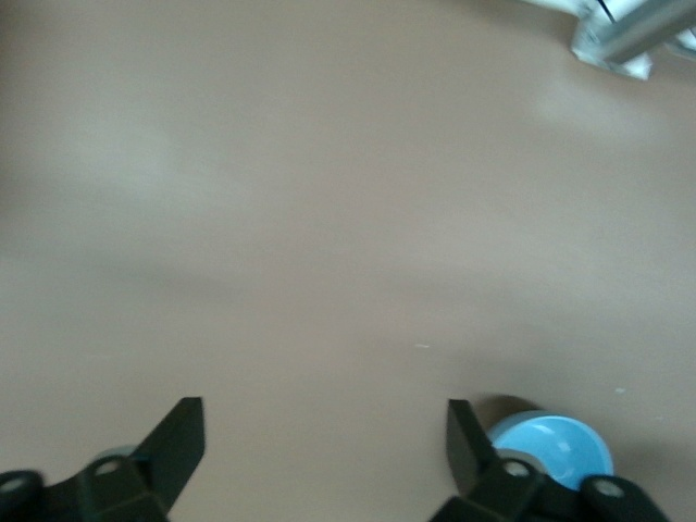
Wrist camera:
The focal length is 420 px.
To aim at the blue bowl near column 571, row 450, where should the TCP go, across and up or down (m)? Reply in plain English.
Answer:
Centering the claw on the blue bowl means moving it 0.246 meters right and 0.161 meters down.
Along the gripper's pointing direction, would the blue bowl lie beyond a 0.2 meters advance? Reply YES or NO.
Answer:
YES
